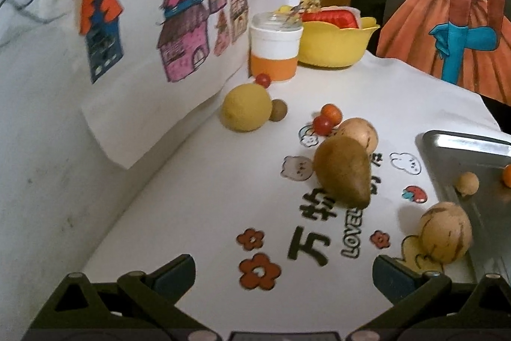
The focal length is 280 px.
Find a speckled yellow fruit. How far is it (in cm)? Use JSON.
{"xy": [247, 108], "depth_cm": 30.2}
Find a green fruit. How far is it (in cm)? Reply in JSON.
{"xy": [340, 162], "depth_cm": 22.9}
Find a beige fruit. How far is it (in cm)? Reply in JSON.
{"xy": [444, 228], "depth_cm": 19.5}
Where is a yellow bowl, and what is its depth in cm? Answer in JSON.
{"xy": [326, 45], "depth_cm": 44.2}
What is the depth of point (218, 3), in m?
0.26
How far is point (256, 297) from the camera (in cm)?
18.5
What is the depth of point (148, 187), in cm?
25.1
